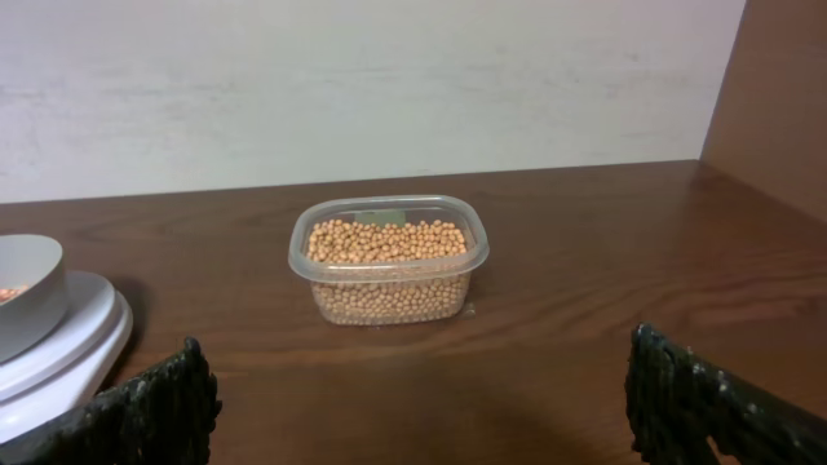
Q1. how much further forward from the fingertips to the bowl at pixel 32,311
Use inches.
A1. about 6.2 inches

Q2. In order to align with the scale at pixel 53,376, should the arm translate left or right?
A2. left

Q3. Need the left-right offset of the bowl at pixel 32,311 wrt the fingertips. Use inches.
A3. left by 10.0 inches

Q4. Along the direction of approach, how far does the scale lie ahead of the tips (inches)?
A4. about 5.6 inches

